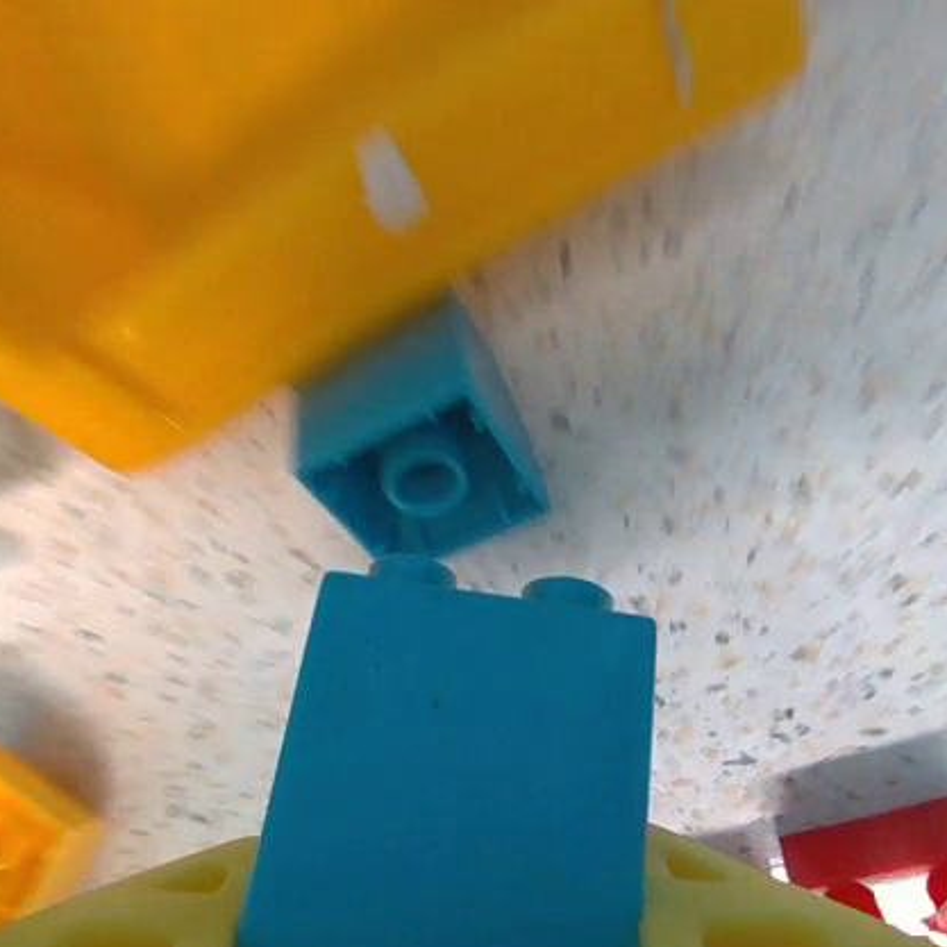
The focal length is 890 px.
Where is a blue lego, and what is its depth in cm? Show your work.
Pixel: (437, 909)
Edges: (273, 786), (644, 839)
Size in pixels = √((644 - 273)² + (839 - 786)²) = 375 px
Real size ≈ 3.3 cm
Depth = focal length · real size / size in pixels = 890 · 3.3 / 375 = 7.8 cm
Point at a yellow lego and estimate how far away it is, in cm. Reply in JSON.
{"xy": [3, 845], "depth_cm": 18.1}
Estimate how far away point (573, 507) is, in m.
0.16
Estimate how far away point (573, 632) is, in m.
0.08
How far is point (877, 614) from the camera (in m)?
0.15
